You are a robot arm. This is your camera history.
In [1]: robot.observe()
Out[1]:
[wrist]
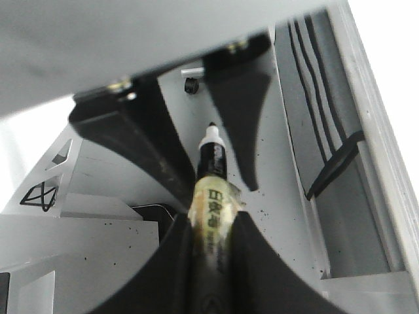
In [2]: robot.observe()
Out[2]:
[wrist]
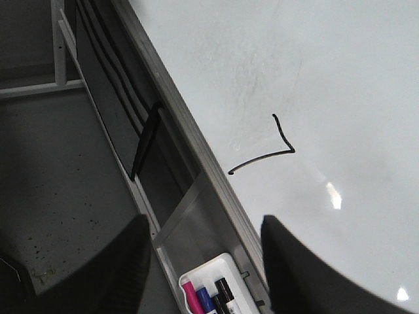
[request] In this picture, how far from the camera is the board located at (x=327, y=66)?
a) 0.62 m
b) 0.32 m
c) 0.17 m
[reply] b
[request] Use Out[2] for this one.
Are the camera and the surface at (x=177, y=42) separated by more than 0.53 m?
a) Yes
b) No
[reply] b
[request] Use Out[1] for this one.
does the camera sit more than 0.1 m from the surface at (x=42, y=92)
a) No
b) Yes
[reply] a
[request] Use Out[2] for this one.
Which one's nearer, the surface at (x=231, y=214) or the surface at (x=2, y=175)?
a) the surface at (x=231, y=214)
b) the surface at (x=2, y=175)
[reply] a
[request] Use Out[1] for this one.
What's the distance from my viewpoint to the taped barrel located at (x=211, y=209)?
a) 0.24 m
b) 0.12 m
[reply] b
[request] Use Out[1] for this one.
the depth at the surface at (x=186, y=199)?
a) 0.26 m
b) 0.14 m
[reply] b
